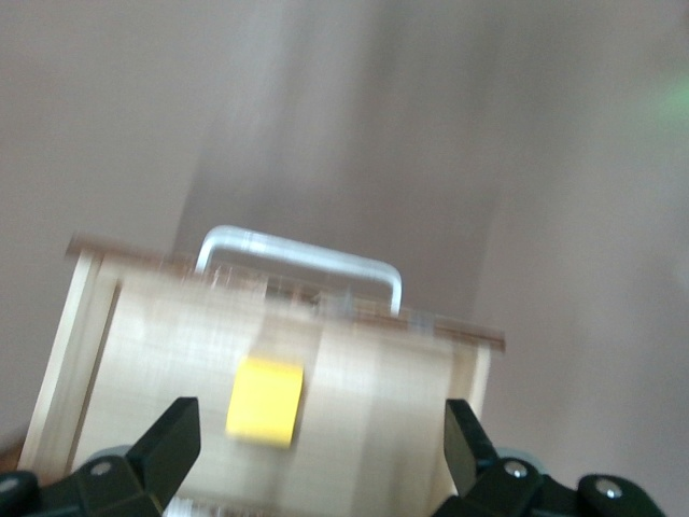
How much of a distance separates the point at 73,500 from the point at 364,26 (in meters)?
0.536

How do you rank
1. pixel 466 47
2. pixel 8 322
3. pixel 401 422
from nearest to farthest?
pixel 401 422, pixel 8 322, pixel 466 47

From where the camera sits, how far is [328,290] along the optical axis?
0.486 m

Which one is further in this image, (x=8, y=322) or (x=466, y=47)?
(x=466, y=47)

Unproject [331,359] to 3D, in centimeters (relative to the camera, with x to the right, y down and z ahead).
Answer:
(-1.5, 8.6, 37.3)

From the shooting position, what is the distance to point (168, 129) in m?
0.475

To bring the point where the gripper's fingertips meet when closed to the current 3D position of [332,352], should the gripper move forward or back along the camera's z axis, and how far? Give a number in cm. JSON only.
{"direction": "forward", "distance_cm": 20.9}

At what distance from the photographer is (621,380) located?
1.687 ft

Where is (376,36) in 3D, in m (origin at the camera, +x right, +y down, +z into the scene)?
(0.034, -0.275, 0.502)

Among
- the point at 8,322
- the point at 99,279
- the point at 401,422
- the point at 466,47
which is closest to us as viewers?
the point at 99,279

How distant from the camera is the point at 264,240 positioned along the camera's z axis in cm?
48.1

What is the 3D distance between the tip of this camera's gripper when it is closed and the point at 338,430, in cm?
22.5

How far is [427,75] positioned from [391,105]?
0.195ft

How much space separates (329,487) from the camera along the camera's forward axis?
0.368 metres

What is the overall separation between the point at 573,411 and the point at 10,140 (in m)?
0.725

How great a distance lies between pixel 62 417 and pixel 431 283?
1.246 feet

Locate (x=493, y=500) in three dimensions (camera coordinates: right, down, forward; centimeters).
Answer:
(3.2, 5.2, 9.0)

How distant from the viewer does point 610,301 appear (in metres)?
0.517

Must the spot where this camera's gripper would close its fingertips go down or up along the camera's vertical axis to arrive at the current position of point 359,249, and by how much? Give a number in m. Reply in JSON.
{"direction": "up", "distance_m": 0.078}

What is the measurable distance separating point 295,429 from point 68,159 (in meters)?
0.386

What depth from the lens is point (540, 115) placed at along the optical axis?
1.699ft

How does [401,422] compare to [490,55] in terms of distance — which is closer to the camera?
[401,422]

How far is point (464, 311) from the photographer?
501mm

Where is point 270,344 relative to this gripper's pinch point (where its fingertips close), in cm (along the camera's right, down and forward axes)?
(-5.8, 0.9, 20.4)

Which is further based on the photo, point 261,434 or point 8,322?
point 8,322

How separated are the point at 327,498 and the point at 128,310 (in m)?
0.239

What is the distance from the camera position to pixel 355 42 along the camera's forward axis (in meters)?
0.500
